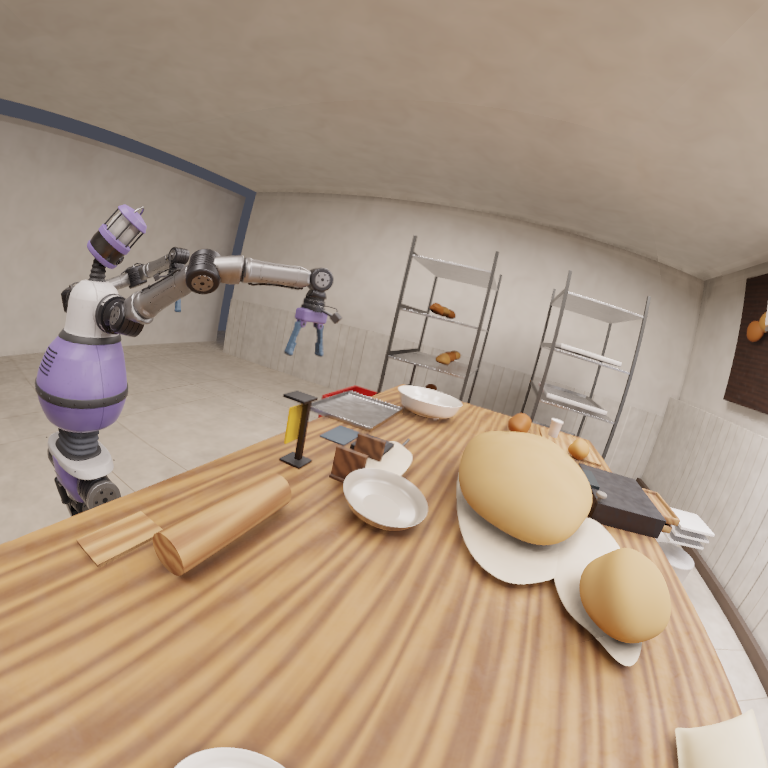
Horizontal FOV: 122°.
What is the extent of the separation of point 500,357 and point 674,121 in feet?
12.342

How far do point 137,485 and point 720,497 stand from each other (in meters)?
4.916

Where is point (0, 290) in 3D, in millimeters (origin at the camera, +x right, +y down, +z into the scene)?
(-5128, -1250, 2745)

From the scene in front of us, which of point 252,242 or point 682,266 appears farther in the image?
point 252,242

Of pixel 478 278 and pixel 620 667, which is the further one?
pixel 478 278

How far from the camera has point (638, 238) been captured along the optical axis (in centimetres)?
344.3

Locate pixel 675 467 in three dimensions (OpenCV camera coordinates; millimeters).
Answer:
(3593, 1029, 3362)

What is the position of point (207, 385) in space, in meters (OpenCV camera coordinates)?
(-2.331, 0.020, 4.392)

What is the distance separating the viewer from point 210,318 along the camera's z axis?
23.036 ft

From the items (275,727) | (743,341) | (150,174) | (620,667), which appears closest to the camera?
(275,727)

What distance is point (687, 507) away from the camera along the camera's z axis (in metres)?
2.807

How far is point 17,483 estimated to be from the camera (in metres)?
1.412

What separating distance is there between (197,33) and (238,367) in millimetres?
4916

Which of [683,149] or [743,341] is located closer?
[683,149]

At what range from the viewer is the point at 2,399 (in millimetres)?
2150

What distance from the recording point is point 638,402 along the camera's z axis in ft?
13.807

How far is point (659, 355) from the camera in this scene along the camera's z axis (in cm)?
402.5

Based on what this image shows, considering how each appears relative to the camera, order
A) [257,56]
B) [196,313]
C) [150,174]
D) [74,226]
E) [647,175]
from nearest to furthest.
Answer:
[257,56] → [647,175] → [74,226] → [150,174] → [196,313]

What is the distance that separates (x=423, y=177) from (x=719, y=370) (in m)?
4.343

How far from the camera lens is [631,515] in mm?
1044

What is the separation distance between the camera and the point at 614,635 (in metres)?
0.489

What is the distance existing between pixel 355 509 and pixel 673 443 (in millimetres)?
4722

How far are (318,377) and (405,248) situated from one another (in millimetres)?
2462
